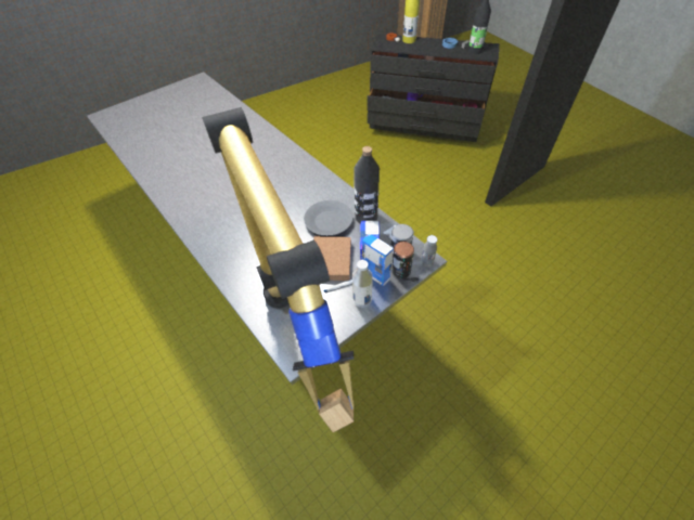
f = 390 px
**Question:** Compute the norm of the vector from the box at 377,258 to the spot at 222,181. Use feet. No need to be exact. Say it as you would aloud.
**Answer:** three feet

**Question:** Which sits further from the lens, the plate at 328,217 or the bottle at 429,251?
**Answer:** the plate

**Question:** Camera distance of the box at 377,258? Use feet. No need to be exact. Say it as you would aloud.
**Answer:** four feet

